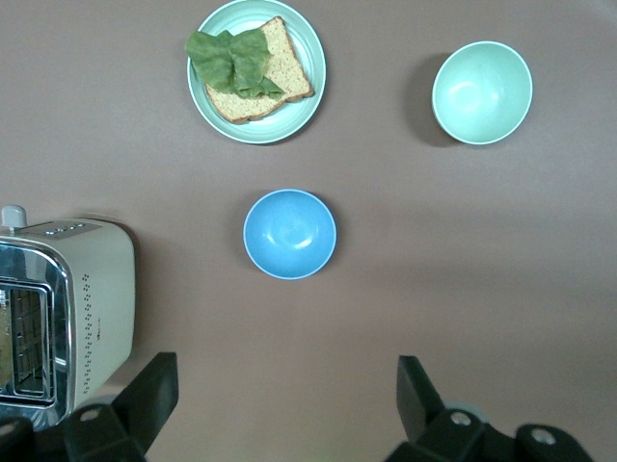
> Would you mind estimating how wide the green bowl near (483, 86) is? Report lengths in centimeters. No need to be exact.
13 cm
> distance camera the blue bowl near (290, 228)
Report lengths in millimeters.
593 mm
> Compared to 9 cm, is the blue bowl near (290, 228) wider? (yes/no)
yes
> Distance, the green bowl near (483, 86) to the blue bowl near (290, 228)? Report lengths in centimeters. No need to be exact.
36 cm
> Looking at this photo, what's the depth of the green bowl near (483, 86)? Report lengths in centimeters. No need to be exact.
54 cm
